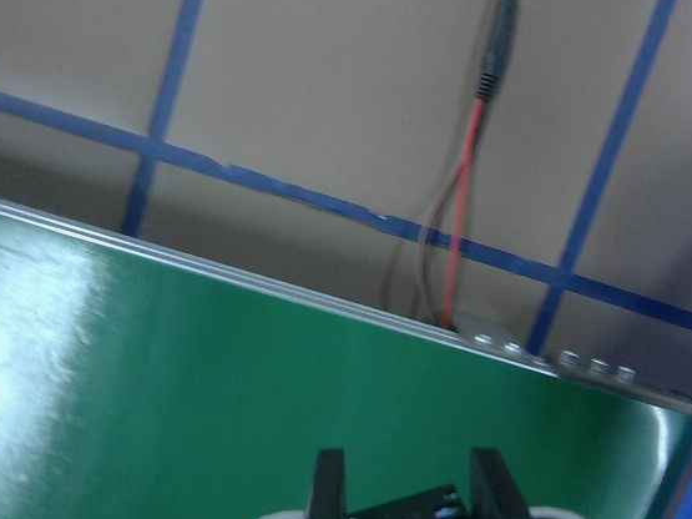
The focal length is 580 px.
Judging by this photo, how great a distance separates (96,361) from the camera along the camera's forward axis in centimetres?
26.3

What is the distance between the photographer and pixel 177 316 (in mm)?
261

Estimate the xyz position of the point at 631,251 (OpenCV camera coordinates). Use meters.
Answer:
(0.160, -0.005, 0.320)

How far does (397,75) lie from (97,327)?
0.194 m

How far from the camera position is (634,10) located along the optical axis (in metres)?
0.301

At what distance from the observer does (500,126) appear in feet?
1.023

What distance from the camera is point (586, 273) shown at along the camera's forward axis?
0.323 metres

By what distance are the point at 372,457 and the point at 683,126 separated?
0.240 meters

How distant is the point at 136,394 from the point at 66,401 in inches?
1.23

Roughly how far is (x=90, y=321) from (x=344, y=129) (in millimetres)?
158

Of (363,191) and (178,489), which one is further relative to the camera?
(363,191)

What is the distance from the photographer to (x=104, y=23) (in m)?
0.308

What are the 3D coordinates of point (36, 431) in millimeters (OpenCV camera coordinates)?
(-141, 78, 267)

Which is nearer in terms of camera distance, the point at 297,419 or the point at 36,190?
the point at 297,419

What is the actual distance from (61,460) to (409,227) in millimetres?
207

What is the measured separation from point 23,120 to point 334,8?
0.176 meters

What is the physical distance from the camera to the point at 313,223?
0.322 metres

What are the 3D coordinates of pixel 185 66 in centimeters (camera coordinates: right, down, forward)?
(-8.5, -10.1, 31.1)

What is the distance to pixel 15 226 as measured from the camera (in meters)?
0.252

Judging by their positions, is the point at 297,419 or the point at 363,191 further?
the point at 363,191

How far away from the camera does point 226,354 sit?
26.3 cm
